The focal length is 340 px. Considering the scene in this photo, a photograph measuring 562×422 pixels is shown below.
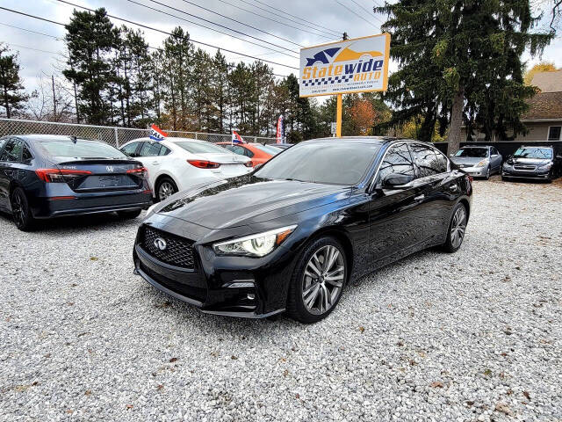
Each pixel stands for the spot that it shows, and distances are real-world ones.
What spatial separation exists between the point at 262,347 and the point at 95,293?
1821 millimetres

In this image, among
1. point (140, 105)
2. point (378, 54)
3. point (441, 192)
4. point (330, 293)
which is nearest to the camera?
point (330, 293)

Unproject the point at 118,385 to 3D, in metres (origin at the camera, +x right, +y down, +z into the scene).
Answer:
(-0.98, 1.05, 2.06)

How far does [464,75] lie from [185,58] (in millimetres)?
24824

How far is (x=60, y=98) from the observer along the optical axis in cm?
2739

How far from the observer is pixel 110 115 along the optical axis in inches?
1157

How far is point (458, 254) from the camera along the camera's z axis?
4.69m

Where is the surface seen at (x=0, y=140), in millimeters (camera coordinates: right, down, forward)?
(-4865, -1226, 5910)

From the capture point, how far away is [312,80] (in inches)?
557

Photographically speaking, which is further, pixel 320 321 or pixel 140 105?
pixel 140 105

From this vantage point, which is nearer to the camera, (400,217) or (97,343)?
(97,343)

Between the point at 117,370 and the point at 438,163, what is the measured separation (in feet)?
13.8

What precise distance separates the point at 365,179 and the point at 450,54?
1809 cm

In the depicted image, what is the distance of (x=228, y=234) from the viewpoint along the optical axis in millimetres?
2391

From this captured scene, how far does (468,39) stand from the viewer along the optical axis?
1705 cm

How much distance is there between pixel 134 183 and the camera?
548 cm

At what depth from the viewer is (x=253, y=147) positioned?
9.55m

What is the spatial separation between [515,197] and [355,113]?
47.8m

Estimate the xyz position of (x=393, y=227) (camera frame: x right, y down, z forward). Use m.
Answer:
(1.13, 0.16, 3.43)

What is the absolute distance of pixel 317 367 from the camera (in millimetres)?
2260

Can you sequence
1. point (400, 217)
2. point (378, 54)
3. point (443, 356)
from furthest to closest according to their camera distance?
point (378, 54), point (400, 217), point (443, 356)

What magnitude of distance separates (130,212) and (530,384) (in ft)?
19.7

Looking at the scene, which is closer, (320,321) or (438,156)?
(320,321)
